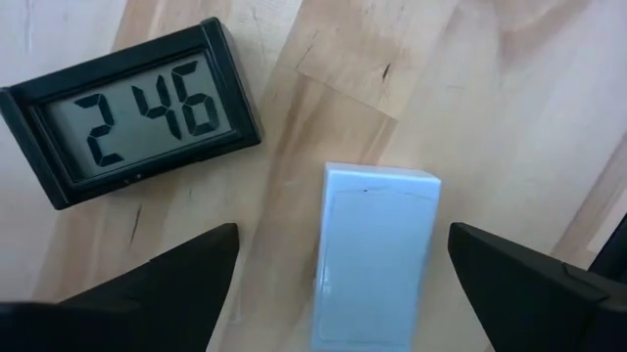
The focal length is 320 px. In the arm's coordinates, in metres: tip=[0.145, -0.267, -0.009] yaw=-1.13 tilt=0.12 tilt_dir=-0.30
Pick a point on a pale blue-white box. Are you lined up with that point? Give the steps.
Pale blue-white box: at (373, 255)
Going straight down, the gripper lands at: (345, 234)
Gap right in the image ≈ 0.006 m
Gap up in the image ≈ 0.001 m
Image right, in the arm's axes = (cos(yaw), sin(yaw)) = (cos(-1.13), sin(-1.13)) = (0.427, -0.904)
Image up, in the arm's axes = (-sin(yaw), cos(yaw)) = (0.904, 0.427)
Move = gap right × image right + gap up × image up = 0.006 × (0.427, -0.904) + 0.001 × (0.904, 0.427) = (0.003, -0.005) m
Target = tip + move = (0.145, -0.267) + (0.003, -0.005) = (0.148, -0.272) m
Distance to move = √(0.003² + (-0.005)²) = 0.006 m
Lined up (within 0.02 m)? 0.006 < 0.02, so yes
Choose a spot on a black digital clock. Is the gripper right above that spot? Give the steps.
Black digital clock: at (132, 110)
Going straight down, the gripper lands at: (345, 234)
Gap right in the image ≈ -0.059 m
Gap up in the image ≈ 0.043 m
Image right, in the arm's axes = (cos(yaw), sin(yaw)) = (cos(-1.13), sin(-1.13)) = (0.427, -0.904)
Image up, in the arm's axes = (-sin(yaw), cos(yaw)) = (0.904, 0.427)
Move = gap right × image right + gap up × image up = -0.059 × (0.427, -0.904) + 0.043 × (0.904, 0.427) = (0.014, 0.072) m
Target = tip + move = (0.145, -0.267) + (0.014, 0.072) = (0.159, -0.195) m
Distance to move = √(0.014² + 0.072²) = 0.073 m
Lined up (within 0.02 m)? 0.073 ≥ 0.02, so no
